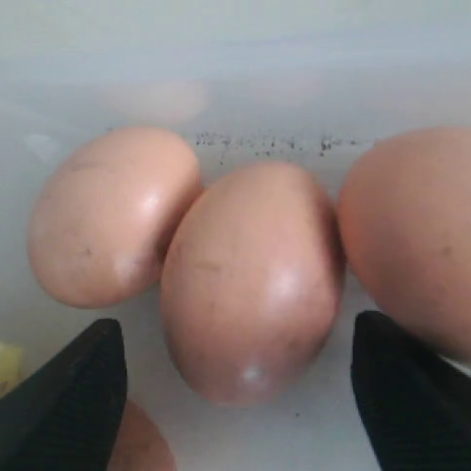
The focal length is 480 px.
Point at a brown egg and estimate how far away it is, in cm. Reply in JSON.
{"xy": [251, 279], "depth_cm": 9.7}
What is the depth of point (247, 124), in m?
0.149
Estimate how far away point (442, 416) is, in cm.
7.5
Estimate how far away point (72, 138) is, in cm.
17.7
